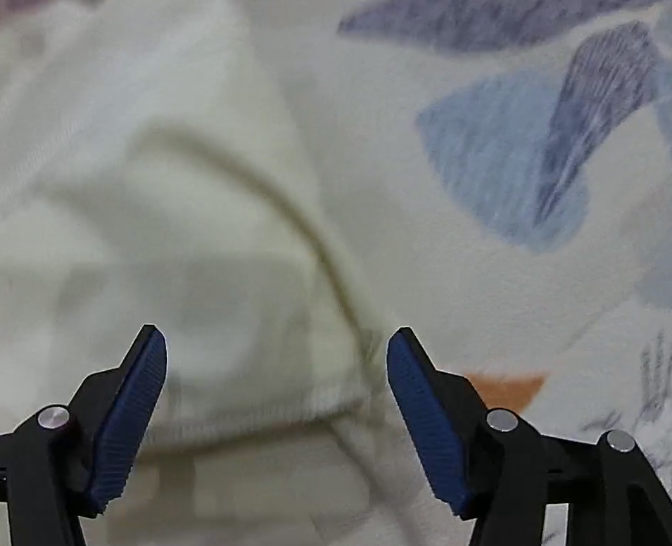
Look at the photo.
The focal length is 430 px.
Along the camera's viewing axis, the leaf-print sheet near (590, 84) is 18.8 centimeters out.
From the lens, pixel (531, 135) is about 18.4 centimeters away.
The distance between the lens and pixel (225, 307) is 16.7 centimeters.
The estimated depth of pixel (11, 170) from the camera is 19.5 centimeters.
